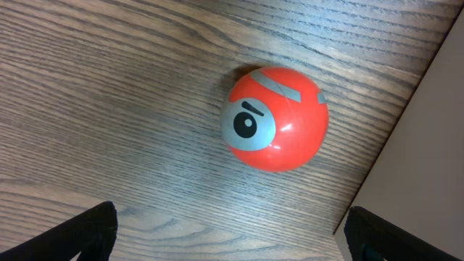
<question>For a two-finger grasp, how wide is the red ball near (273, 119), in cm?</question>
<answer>Around 5.3 cm.</answer>
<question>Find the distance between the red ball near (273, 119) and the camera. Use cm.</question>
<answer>Around 10.7 cm.</answer>
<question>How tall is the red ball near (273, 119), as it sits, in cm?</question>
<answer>Around 5.8 cm.</answer>
